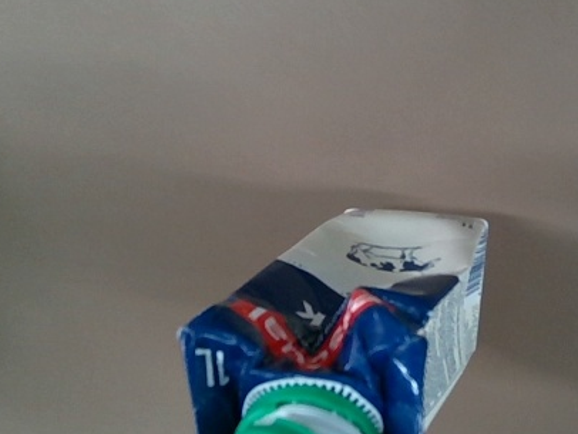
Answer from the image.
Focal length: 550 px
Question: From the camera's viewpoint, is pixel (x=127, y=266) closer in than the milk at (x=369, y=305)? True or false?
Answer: false

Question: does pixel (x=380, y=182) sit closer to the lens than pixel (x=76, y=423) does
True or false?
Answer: true

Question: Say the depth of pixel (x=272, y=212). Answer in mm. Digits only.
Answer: 368

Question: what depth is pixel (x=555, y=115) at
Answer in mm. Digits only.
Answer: 297

